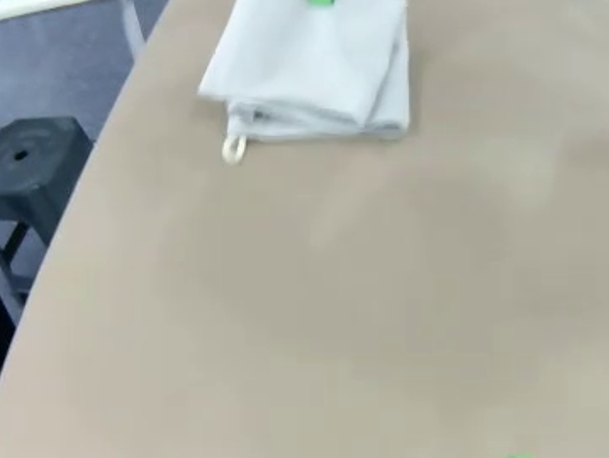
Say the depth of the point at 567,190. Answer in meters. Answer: 0.500 m
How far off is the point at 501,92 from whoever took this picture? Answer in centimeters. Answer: 59.5 cm
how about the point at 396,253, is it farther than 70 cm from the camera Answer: no
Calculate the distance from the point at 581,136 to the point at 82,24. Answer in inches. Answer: 102.6 in
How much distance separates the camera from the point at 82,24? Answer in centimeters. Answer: 263.7 cm
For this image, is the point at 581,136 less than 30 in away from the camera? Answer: yes
